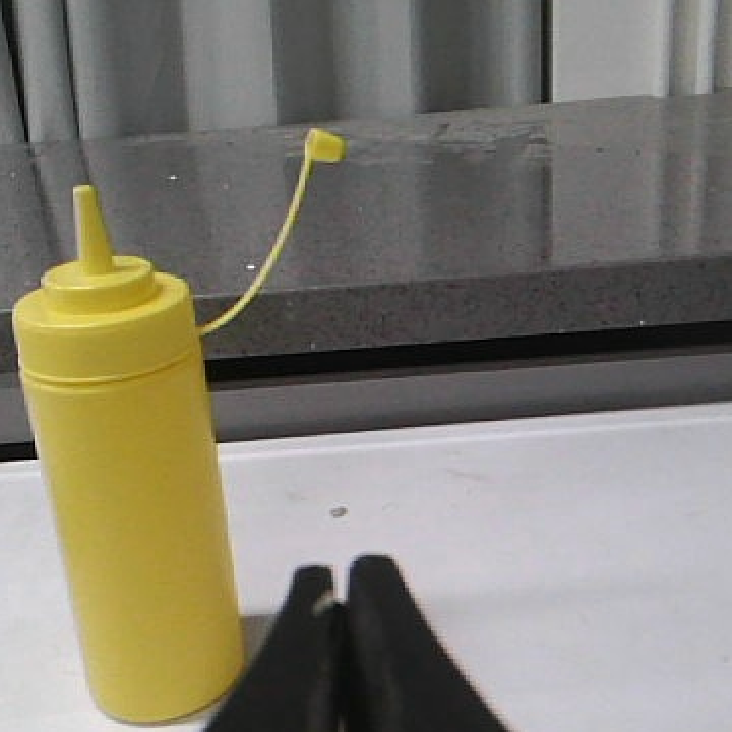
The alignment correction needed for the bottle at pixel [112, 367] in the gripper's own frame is 8 centimetres to the left and 4 centimetres down.
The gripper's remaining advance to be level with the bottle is 21 centimetres.
